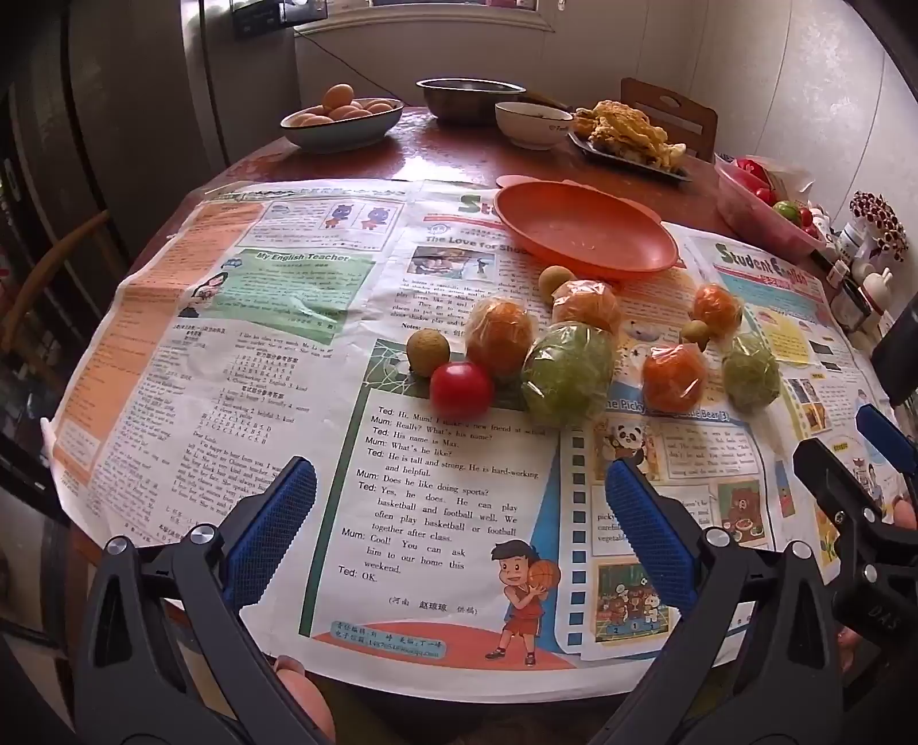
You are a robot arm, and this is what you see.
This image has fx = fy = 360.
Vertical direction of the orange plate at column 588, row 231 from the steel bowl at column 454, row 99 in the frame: down
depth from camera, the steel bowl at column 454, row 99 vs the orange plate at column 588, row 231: farther
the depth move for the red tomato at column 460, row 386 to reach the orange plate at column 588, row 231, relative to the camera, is farther
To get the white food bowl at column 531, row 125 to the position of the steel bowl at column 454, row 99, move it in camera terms 10.3 centimeters left, 9.8 centimeters up and 5.5 centimeters forward.
